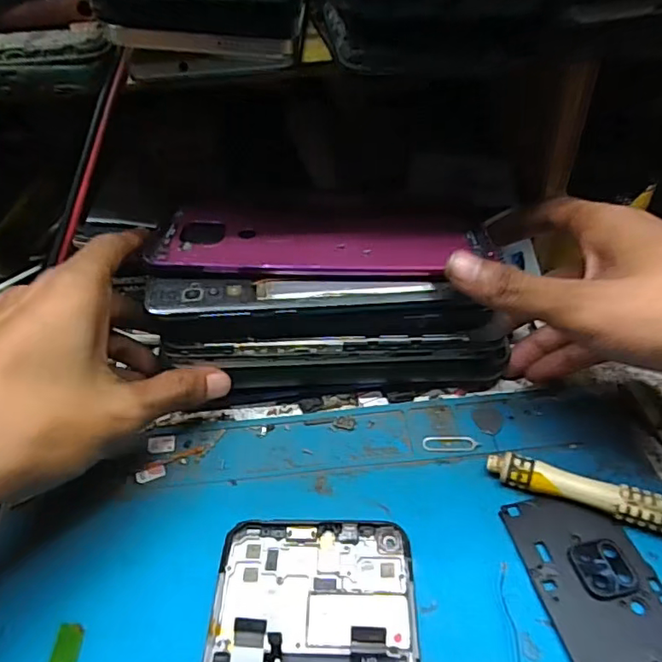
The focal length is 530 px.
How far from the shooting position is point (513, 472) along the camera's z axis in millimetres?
225

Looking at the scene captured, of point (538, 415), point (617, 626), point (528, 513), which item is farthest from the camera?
point (538, 415)

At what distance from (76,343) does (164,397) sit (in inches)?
1.69

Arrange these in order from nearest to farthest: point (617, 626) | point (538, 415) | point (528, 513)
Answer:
point (617, 626)
point (528, 513)
point (538, 415)

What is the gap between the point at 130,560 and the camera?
216 mm

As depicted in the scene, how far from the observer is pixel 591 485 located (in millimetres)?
216

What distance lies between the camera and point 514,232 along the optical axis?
274mm

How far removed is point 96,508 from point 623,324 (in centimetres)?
22.3

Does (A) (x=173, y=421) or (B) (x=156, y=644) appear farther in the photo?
(A) (x=173, y=421)

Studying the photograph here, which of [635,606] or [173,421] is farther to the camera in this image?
[173,421]

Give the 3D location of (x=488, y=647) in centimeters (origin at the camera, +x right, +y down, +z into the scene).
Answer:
(5.5, 11.0, 18.7)

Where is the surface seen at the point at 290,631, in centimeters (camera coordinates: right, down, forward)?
(-1.4, 10.5, 18.7)

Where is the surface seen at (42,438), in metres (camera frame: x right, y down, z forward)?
(-0.091, 0.034, 0.169)

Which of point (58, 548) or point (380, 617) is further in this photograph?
point (58, 548)

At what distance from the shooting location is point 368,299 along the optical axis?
0.771 feet

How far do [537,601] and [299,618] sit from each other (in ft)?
0.283

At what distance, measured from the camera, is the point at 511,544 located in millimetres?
211

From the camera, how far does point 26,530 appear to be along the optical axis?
228mm

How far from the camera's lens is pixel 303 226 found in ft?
0.900

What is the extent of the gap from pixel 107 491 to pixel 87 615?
52 mm

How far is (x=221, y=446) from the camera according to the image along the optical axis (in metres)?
0.254

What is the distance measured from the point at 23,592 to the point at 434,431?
7.21 inches

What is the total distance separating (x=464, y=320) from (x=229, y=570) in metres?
0.147
